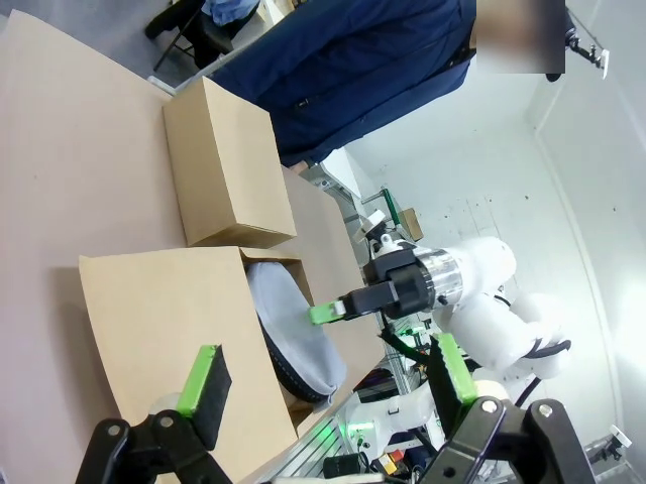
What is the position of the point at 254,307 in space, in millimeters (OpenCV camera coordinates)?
(-78, 69, 414)

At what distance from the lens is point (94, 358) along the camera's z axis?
0.280 meters

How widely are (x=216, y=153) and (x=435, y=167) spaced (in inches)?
137.81

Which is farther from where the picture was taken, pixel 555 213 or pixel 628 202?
pixel 555 213

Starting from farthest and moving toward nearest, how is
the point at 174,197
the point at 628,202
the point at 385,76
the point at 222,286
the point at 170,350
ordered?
1. the point at 628,202
2. the point at 385,76
3. the point at 174,197
4. the point at 222,286
5. the point at 170,350

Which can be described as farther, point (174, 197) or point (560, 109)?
point (560, 109)

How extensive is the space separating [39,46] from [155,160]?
230mm

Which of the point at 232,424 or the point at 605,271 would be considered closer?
the point at 232,424

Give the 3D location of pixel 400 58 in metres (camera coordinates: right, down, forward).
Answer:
(0.170, -0.413, 0.719)

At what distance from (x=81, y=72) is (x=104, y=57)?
0.202 feet

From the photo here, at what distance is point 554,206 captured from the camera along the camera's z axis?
125.41 inches

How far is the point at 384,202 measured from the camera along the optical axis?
8.792 ft

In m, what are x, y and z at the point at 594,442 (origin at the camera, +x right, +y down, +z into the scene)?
(2.768, 1.990, 2.602)

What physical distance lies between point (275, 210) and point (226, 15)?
1.763 m

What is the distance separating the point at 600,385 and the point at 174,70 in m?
4.441

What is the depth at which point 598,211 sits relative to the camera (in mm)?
2719

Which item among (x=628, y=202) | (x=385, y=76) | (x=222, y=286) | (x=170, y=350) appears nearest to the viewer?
(x=170, y=350)

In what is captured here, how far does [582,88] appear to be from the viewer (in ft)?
7.958

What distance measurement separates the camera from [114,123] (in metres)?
0.395

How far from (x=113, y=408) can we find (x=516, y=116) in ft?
13.580

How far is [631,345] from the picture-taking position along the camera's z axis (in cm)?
244.1

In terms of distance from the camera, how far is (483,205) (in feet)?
11.231

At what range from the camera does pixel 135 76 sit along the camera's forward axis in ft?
1.501
